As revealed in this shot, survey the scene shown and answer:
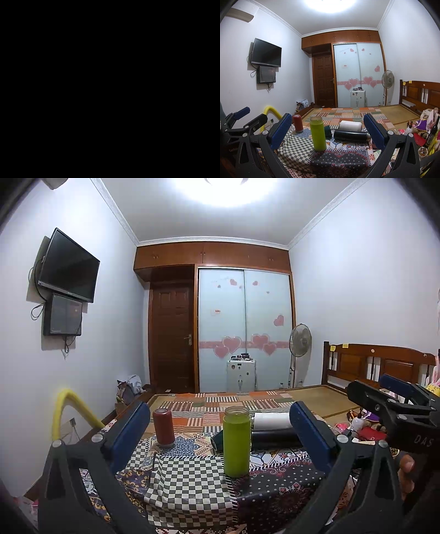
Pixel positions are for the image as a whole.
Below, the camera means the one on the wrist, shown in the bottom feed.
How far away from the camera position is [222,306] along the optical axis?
2.394 m

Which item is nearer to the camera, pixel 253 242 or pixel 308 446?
pixel 308 446

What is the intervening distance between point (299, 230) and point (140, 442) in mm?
2884

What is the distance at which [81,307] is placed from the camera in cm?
100.9

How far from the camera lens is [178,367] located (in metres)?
2.984

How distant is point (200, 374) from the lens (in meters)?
2.437

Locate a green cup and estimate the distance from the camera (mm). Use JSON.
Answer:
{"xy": [236, 442], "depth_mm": 322}

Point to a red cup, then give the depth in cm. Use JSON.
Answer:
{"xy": [163, 426], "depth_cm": 44.7}

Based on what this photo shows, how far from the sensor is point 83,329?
1154mm

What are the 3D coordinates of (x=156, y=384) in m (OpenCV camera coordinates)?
(-1.202, 0.565, 2.978)

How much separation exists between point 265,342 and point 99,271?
7.832ft

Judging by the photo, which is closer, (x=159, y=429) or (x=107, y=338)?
(x=159, y=429)

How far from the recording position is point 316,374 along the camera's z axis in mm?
1922

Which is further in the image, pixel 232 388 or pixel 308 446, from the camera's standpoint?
pixel 232 388

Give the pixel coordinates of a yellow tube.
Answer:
[67, 394]

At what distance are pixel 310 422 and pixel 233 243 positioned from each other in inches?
112.19

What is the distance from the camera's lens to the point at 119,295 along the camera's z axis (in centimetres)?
185.3

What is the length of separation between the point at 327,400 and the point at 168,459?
1406 millimetres

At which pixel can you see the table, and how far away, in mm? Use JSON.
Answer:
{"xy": [190, 487], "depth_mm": 289}

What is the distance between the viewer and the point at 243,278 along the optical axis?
2.375 meters

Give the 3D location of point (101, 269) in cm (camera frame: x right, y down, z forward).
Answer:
(-128.3, -92.3, 131.7)
